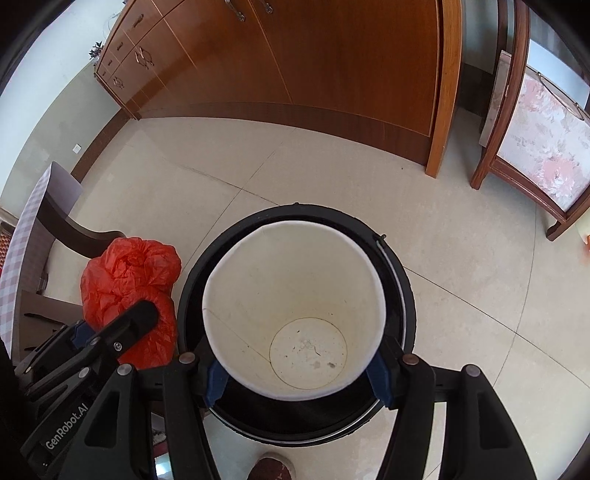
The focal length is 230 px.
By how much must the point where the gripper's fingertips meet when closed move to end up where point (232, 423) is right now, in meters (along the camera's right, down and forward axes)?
(-0.063, 0.123, 0.035)

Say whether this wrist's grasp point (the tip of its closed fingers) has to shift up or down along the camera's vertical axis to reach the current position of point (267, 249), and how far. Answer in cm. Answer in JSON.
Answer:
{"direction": "up", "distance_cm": 3.9}

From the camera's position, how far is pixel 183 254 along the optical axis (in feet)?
1.902

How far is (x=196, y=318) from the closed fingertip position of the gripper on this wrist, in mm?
164

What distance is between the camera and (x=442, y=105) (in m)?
0.282

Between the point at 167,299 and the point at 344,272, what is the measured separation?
0.113 m

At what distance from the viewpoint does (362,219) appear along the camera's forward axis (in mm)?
470

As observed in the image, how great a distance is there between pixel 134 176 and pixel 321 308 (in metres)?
1.261

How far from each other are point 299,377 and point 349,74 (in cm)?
51.6

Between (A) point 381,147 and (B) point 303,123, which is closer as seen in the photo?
(A) point 381,147

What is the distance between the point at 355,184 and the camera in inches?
20.04

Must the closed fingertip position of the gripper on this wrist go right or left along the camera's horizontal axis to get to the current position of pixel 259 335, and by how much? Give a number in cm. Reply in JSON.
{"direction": "left", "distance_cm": 2.1}

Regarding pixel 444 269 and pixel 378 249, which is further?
pixel 444 269

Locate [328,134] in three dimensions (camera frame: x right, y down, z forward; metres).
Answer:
(0.091, -0.350, 0.593)

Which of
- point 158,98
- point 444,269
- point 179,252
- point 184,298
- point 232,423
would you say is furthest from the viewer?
point 158,98

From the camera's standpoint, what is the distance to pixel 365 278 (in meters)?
0.085

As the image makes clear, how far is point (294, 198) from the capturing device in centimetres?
54.1

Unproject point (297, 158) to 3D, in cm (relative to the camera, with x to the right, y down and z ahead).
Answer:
(0.1, -26.7, 59.1)

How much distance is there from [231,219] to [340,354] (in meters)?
0.520

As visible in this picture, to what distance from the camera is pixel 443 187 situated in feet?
1.448

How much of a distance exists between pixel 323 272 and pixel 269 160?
0.592 meters

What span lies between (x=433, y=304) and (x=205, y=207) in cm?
63.1

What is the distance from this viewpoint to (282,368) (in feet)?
0.369

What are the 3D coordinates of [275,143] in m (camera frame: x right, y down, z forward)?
(-0.068, -0.345, 0.643)

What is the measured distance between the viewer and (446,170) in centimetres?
45.3

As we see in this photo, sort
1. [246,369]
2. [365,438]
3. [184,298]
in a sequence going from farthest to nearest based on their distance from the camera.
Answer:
[365,438] → [184,298] → [246,369]
